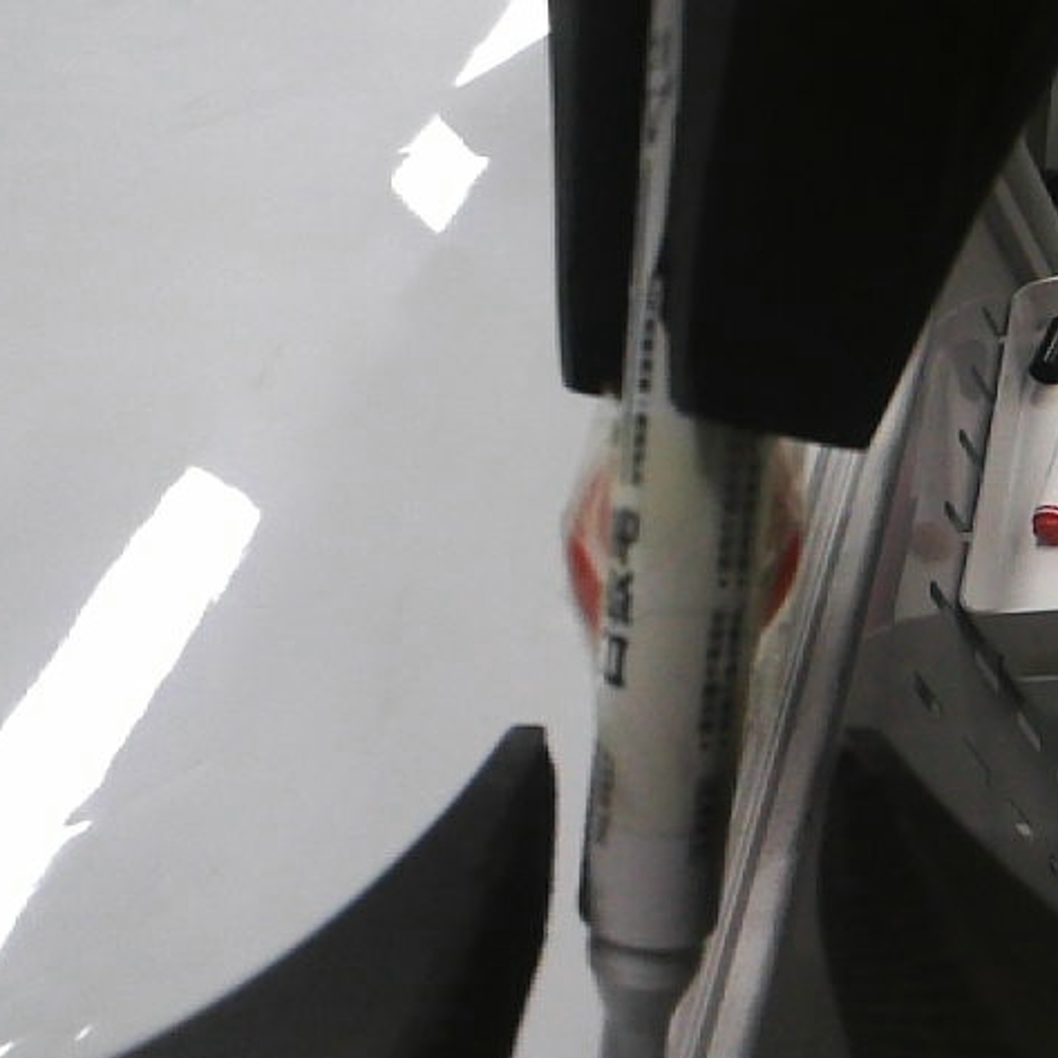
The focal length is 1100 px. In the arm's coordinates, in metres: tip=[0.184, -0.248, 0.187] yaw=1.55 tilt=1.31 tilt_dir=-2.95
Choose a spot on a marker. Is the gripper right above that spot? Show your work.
Marker: pixel (1054, 520)
Where the gripper would land: (686, 806)
Gap right in the picture: about 0.011 m
Gap up in the picture: about 0.267 m
Picture right, in the arm's axes = (cos(yaw), sin(yaw)) = (cos(1.55), sin(1.55)) = (0.021, 1.000)
Picture up, in the arm's axes = (-sin(yaw), cos(yaw)) = (-1.000, 0.021)
Move = gap right * picture right + gap up * picture up = 0.011 * (0.021, 1.000) + 0.267 * (-1.000, 0.021) = (-0.267, 0.017) m
Target = tip + move = (0.184, -0.248) + (-0.267, 0.017) = (-0.083, -0.231) m
Distance to move = sqrt((-0.267)^2 + 0.017^2) = 0.268 m
Lined up (within 0.02 m)? 0.268 >= 0.02, so no
